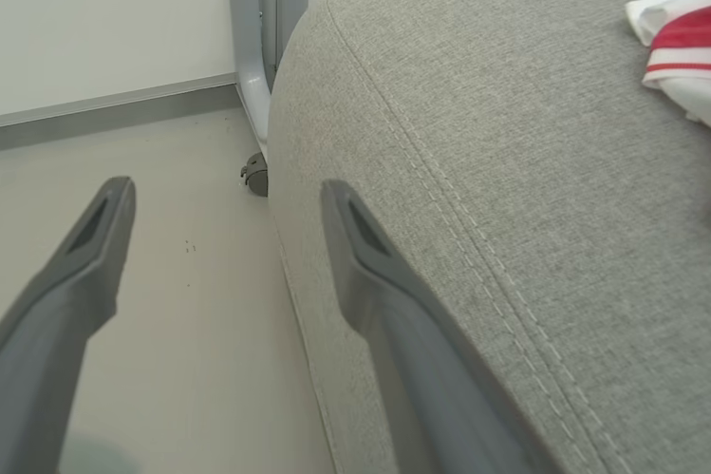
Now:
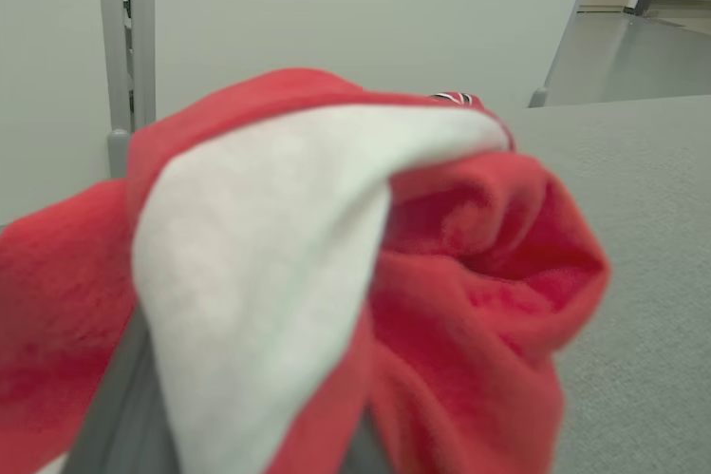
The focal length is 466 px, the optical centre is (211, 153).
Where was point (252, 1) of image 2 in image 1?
out of view
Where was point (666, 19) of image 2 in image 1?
out of view
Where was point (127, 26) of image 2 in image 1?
out of view
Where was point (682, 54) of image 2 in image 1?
out of view
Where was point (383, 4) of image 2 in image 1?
out of view
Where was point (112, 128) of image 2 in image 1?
out of view
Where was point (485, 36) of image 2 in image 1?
out of view
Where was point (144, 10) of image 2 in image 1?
out of view
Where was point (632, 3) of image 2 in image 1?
out of view
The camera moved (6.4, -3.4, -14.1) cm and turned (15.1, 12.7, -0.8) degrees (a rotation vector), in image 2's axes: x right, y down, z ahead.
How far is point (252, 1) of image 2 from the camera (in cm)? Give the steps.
Same point in image 1: out of view, so can't triangulate
Depth ≈ 72.6 cm
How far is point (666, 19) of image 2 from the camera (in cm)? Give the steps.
Same point in image 1: out of view, so can't triangulate
Depth ≈ 307.1 cm
